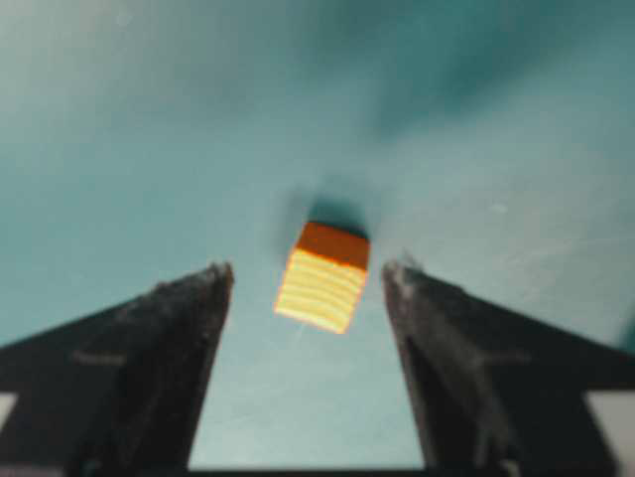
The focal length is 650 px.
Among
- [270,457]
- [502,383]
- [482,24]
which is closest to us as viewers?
[502,383]

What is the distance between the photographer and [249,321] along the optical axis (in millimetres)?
233

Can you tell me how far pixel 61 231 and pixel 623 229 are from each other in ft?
0.614

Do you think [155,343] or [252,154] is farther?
[252,154]

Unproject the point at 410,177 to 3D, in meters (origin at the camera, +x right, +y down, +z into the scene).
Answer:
(0.030, -0.022, 0.202)

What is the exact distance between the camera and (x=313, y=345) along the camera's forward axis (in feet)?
0.769

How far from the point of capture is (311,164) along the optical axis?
0.204m

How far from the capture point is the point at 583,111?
0.187 metres

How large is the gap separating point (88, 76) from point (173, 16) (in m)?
0.034

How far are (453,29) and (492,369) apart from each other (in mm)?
124

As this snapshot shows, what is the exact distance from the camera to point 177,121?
204mm

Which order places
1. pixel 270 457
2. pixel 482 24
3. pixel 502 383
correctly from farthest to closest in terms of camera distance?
pixel 270 457 → pixel 482 24 → pixel 502 383

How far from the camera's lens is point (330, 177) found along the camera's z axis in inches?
8.08

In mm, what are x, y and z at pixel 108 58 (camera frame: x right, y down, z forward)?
(-63, -58, 198)

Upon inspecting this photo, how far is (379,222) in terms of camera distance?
0.210 meters

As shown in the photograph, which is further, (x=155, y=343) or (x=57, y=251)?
(x=57, y=251)

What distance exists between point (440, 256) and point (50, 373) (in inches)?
5.88

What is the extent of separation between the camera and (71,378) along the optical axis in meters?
0.084

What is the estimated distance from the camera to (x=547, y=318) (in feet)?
0.712

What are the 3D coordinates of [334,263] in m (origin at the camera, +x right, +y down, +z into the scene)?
(0.007, 0.005, 0.203)

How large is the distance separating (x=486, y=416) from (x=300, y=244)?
0.124 metres

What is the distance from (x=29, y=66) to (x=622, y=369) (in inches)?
7.48
